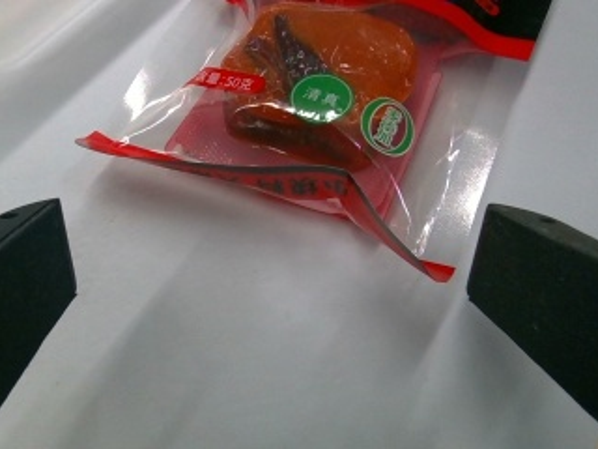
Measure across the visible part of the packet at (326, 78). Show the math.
Real span ≈ 12.7 cm
Opposite edges: (177, 22), (496, 142)
Apparent span = √((496 - 177)² + (142 - 22)²) = 341 px
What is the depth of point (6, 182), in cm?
14.6
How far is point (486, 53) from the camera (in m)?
0.137
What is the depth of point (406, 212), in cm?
11.8
